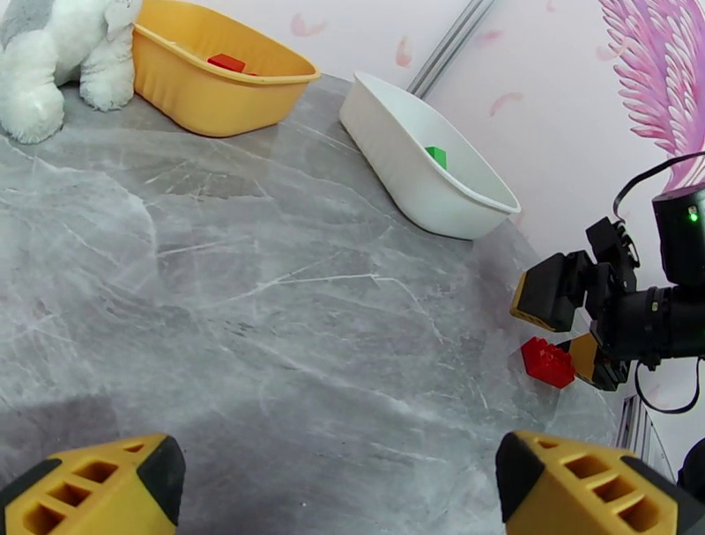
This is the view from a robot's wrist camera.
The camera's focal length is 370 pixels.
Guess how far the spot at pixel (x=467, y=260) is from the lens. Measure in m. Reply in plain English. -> The camera sees the spot at pixel (x=467, y=260) at a depth of 0.362 meters.
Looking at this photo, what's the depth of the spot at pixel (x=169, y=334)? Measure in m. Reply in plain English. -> The distance from the camera to the spot at pixel (x=169, y=334) is 0.159 meters.
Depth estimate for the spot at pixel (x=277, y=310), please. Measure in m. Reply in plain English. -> From the viewpoint of this photo, the spot at pixel (x=277, y=310) is 0.202 meters away.
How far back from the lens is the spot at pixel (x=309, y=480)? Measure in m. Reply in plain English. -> Along the camera's viewing axis, the spot at pixel (x=309, y=480) is 0.147 meters out.
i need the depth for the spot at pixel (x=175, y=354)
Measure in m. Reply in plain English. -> The distance between the camera and the spot at pixel (x=175, y=354) comes out to 0.154 meters.
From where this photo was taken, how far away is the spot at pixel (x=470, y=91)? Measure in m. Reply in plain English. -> The spot at pixel (x=470, y=91) has a depth from the camera of 0.624 meters.
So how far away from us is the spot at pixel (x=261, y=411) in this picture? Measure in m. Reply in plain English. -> The spot at pixel (x=261, y=411) sits 0.159 meters from the camera.
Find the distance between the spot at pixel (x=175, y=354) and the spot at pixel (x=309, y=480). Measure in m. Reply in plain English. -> The spot at pixel (x=175, y=354) and the spot at pixel (x=309, y=480) sit about 0.083 meters from each other.
